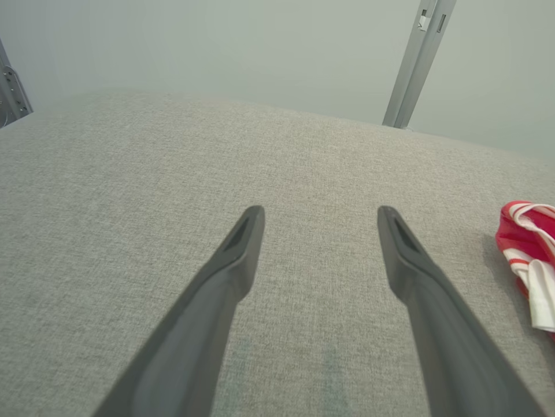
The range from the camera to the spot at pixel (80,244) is 199 millimetres.
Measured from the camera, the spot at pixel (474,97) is 616 millimetres away.
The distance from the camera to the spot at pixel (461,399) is 47 millimetres.
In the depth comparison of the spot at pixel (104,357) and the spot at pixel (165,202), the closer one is the spot at pixel (104,357).
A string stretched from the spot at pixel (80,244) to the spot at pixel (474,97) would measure 798 millimetres.
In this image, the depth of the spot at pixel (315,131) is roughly 343 millimetres.
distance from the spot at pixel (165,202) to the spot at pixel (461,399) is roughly 220 millimetres
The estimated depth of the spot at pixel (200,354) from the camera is 67 millimetres.
